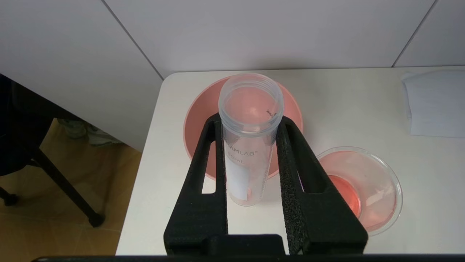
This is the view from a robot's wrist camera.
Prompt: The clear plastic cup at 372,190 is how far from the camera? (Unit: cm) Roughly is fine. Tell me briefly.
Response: The clear plastic cup at 372,190 lies at roughly 25 centimeters from the camera.

